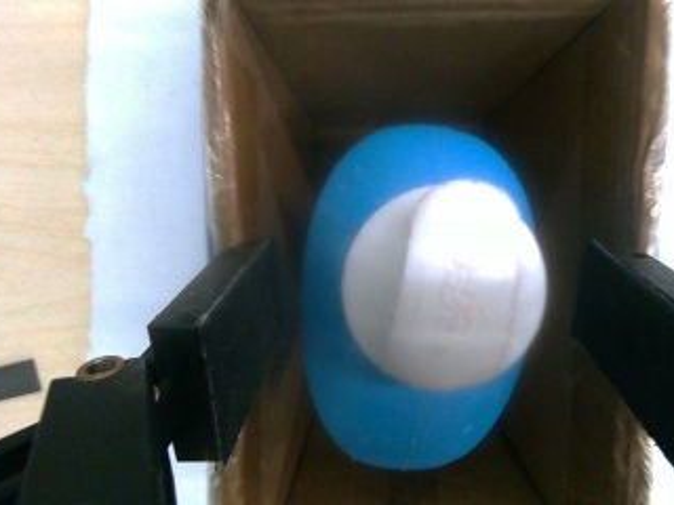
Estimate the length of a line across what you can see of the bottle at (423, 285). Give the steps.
Real size ≈ 7.5 cm
Edges: (423, 125), (423, 468)
Size in pixels = 468 − 125 = 343 px
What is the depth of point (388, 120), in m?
0.202
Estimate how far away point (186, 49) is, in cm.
26.2
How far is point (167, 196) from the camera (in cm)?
26.7
